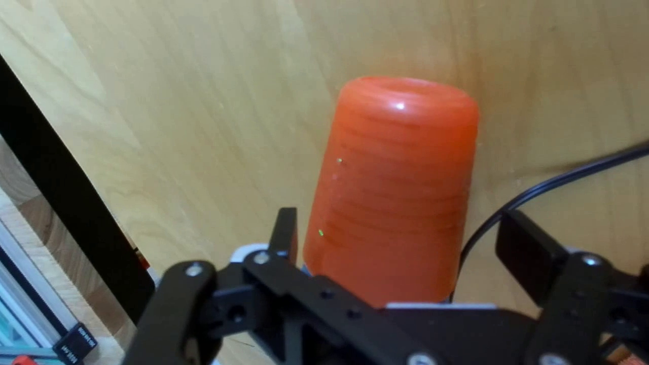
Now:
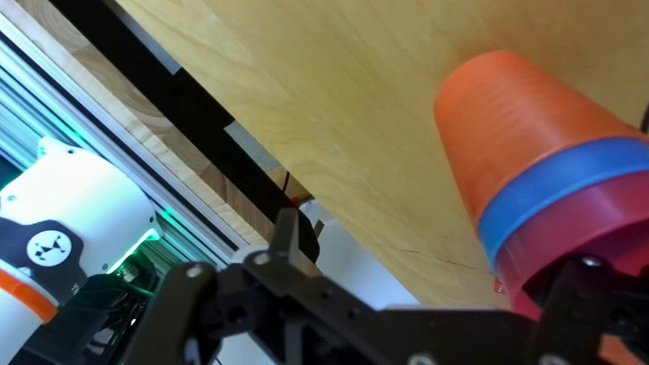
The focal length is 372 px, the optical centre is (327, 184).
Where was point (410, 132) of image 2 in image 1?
[262, 216]
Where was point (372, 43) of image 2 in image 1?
[236, 117]
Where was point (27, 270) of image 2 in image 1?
out of view
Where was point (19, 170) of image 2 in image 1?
out of view
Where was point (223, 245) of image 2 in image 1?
[23, 298]
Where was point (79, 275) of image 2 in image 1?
out of view
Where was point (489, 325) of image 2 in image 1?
on the gripper
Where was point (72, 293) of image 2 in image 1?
out of view
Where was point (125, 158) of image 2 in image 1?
out of view
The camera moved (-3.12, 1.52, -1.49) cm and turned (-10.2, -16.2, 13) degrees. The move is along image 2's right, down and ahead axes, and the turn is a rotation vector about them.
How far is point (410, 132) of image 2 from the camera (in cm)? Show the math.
Same point in image 1: (262, 216)
Lens distortion: small
Without the rotation = (262, 216) rotated by (10.2, 16.2, -13) degrees = (369, 151)
Shift in x = 369 - 410 = -41 px
Pixels from centre = 369 - 327 = 42 px
Depth = (focal length * move right - pixels from centre * move ahead) / shift = (372 * (-3.12) - 42 * (-1.49)) / (-41) = (-1160.64 - (-62.58)) / (-41) = -1098.06 / (-41) = 26.8 cm
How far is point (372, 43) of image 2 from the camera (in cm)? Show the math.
Same point in image 1: (236, 117)
Lens distortion: small
Without the rotation = (236, 117) rotated by (10.2, 16.2, -13) degrees = (320, 60)
Shift in x = 320 - 372 = -52 px
Pixels from centre = 320 - 327 = -7 px
Depth = (focal length * move right - pixels from centre * move ahead) / shift = (372 * (-3.12) - (-7) * (-1.49)) / (-52) = (-1160.64 - 10.43) / (-52) = -1171.07 / (-52) = 22.5 cm
